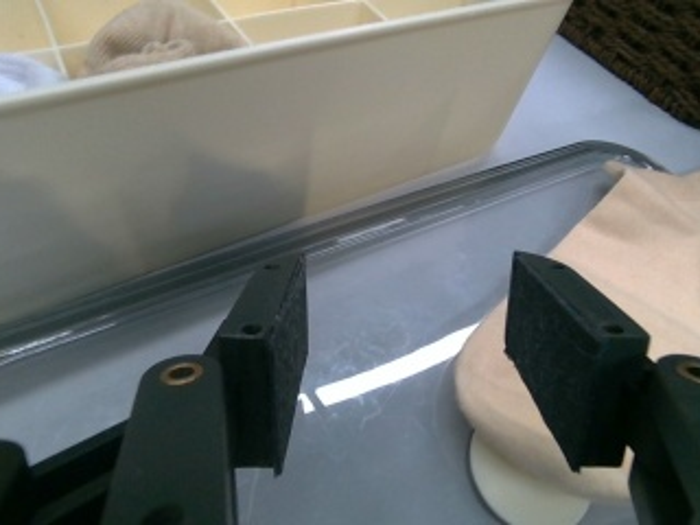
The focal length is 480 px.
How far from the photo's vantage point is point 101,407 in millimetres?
135

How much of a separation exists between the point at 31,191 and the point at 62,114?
0.073ft

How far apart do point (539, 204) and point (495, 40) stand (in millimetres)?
76

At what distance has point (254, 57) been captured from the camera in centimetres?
11.3

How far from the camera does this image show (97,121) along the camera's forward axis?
4.15 inches

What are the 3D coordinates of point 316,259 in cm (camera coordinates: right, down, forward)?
(-1.2, -0.1, 17.3)

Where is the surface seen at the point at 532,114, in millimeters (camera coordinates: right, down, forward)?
(95, -77, 244)

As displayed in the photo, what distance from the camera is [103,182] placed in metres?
0.12

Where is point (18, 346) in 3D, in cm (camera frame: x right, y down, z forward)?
(-9.8, 2.5, 14.1)

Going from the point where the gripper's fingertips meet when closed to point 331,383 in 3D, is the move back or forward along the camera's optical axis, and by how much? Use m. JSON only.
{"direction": "forward", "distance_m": 0.033}

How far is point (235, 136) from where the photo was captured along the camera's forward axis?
0.13 meters

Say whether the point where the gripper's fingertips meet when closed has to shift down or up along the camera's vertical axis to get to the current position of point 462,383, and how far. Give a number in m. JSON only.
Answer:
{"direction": "down", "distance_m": 0.028}

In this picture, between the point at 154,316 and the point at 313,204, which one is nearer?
the point at 154,316

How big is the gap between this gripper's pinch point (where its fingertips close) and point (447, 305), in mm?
59

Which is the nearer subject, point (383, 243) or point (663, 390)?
point (663, 390)

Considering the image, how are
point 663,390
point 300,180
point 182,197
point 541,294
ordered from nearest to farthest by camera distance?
point 663,390 → point 541,294 → point 182,197 → point 300,180

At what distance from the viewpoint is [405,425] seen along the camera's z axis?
14.1cm

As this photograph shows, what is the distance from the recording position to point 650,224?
183mm

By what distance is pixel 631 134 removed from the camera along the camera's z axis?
243mm

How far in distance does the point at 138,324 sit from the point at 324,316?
5.9 centimetres

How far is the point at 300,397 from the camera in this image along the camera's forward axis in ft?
0.47

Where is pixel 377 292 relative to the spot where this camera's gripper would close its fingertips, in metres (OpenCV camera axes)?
(-0.002, 0.003, 0.054)

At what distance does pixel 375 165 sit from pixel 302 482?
0.11m

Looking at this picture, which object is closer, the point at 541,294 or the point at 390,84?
the point at 541,294

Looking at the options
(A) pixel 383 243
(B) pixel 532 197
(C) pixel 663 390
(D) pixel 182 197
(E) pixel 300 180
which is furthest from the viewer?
(B) pixel 532 197
